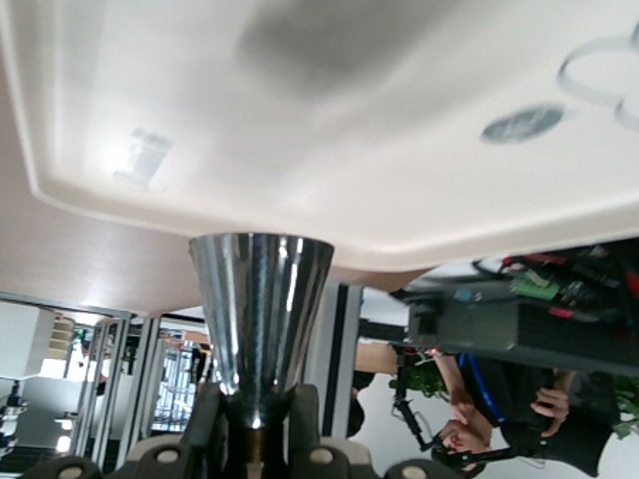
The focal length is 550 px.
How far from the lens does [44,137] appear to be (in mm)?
213

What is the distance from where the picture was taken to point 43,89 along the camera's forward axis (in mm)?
172

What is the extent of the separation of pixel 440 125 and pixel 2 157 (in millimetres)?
216

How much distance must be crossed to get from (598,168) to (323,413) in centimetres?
32.1

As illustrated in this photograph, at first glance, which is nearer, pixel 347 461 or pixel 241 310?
pixel 347 461

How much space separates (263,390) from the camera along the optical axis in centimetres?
13.9

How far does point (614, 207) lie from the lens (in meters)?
0.220

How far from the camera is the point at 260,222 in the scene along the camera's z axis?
32.6 centimetres

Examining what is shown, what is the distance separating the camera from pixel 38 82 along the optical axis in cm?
16.5

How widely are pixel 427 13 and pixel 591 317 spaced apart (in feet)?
1.040

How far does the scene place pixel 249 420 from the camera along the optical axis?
5.43 inches

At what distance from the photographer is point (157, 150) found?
223 mm

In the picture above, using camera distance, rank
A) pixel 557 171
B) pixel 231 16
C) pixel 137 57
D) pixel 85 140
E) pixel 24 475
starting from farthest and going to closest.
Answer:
pixel 85 140
pixel 557 171
pixel 137 57
pixel 231 16
pixel 24 475

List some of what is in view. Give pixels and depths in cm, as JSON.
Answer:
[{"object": "steel jigger", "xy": [259, 321], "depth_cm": 13.9}]

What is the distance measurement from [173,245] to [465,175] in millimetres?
294

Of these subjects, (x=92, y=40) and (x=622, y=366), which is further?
(x=622, y=366)

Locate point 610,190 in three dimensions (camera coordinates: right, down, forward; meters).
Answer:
(0.108, -0.018, 0.208)

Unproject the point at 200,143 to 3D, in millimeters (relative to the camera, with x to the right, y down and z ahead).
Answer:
(-47, -38, 211)
